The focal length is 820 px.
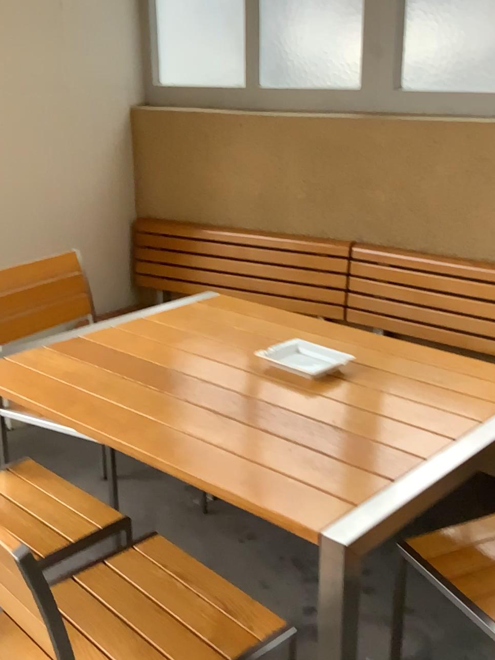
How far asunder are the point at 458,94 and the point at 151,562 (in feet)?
6.57

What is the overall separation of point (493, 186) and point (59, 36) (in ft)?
5.73

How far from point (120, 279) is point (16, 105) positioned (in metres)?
0.92

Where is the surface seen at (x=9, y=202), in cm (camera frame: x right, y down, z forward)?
(-91, -49, 315)

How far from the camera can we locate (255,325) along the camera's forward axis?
7.55 ft

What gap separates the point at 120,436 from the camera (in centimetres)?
165

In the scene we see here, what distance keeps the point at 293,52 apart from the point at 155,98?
655 millimetres

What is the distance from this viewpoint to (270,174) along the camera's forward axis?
328cm

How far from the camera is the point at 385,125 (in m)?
2.95

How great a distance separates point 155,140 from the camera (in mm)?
3509

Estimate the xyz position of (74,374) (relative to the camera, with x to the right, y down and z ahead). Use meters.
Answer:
(-0.41, 0.11, 1.93)

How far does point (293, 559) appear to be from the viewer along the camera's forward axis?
96.6 inches

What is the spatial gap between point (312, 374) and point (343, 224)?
1.34m

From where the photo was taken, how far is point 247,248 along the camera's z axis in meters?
3.35

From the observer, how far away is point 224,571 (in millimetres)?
2388

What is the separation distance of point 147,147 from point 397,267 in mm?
1256

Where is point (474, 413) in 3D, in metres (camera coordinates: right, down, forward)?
(0.49, 0.18, 1.76)

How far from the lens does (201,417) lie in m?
1.71
